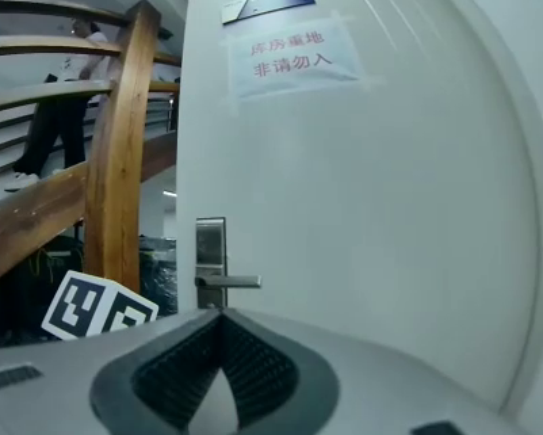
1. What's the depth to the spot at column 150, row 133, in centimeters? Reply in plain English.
Relative to the camera, the spot at column 150, row 133 sits at a depth of 227.7cm.
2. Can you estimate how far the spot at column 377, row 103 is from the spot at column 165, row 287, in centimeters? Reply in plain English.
The distance of the spot at column 165, row 287 from the spot at column 377, row 103 is about 115.1cm.
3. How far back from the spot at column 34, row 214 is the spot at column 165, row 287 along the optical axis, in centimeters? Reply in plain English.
From the viewpoint, the spot at column 165, row 287 is farther than the spot at column 34, row 214 by approximately 61.8cm.
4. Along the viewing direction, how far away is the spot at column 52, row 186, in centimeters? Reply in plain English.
The spot at column 52, row 186 has a depth from the camera of 40.7cm.
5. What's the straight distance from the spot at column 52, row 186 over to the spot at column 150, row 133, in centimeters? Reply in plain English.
The spot at column 52, row 186 and the spot at column 150, row 133 are 232.1cm apart.
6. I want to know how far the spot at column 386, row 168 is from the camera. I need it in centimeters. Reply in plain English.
In camera coordinates, the spot at column 386, row 168 has a depth of 37.4cm.
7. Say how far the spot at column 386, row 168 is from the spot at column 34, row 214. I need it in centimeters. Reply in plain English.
The distance separating the spot at column 386, row 168 and the spot at column 34, row 214 is roughly 90.7cm.
